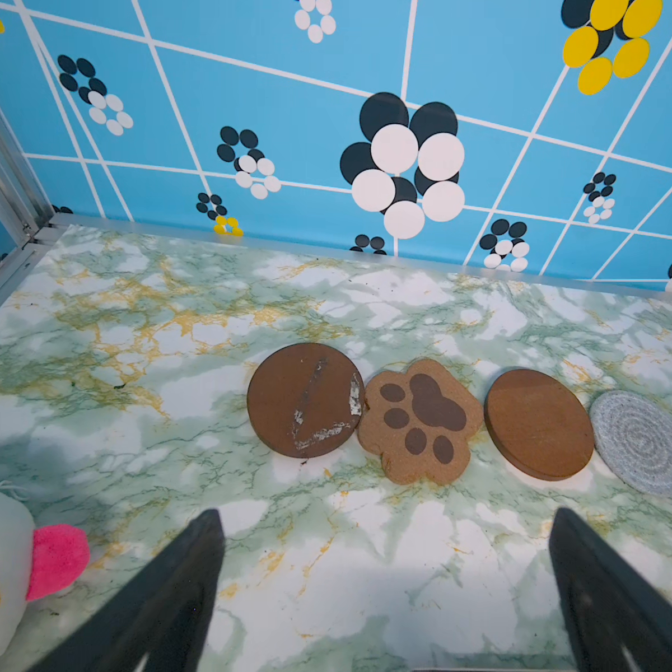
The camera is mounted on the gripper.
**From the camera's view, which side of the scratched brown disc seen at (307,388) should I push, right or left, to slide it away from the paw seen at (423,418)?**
right

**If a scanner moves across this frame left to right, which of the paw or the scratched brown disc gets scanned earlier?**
the scratched brown disc

